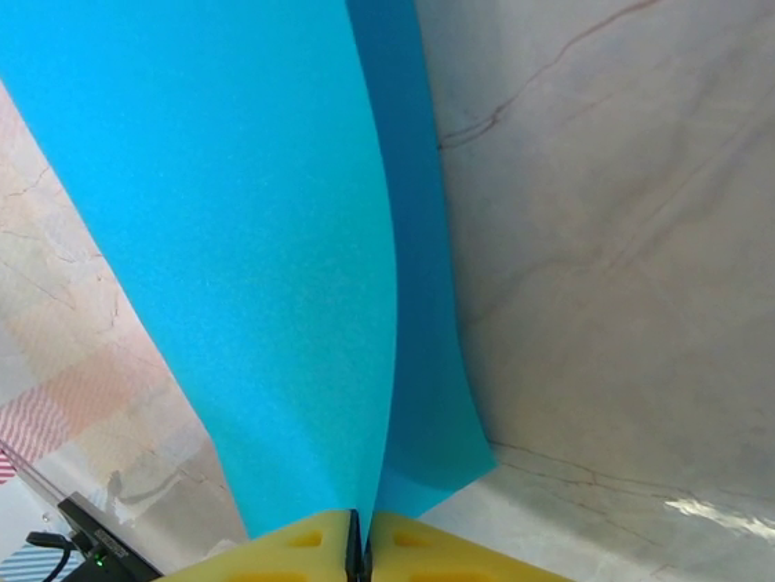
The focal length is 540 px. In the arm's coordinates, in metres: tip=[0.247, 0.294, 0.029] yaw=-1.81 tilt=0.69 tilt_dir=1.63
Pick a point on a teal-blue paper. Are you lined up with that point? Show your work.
Teal-blue paper: at (204, 130)
Spot straight below the gripper: (385, 505)
Error right in the image: about -0.040 m
Error up in the image: about 0.058 m
Image right, in the arm's axes = (cos(yaw), sin(yaw)) = (cos(-1.81), sin(-1.81)) = (-0.237, -0.972)
Image up, in the arm's axes = (-sin(yaw), cos(yaw)) = (0.972, -0.237)
Move = error right * image right + error up * image up = -0.040 * (-0.237, -0.972) + 0.058 * (0.972, -0.237) = (0.066, 0.025) m
Goal = tip + move = (0.247, 0.294) + (0.066, 0.025) = (0.313, 0.319) m
Length of the move = sqrt(0.066^2 + 0.025^2) = 0.071 m
Lined up (within 0.02 m)? 0.071 >= 0.02, so no
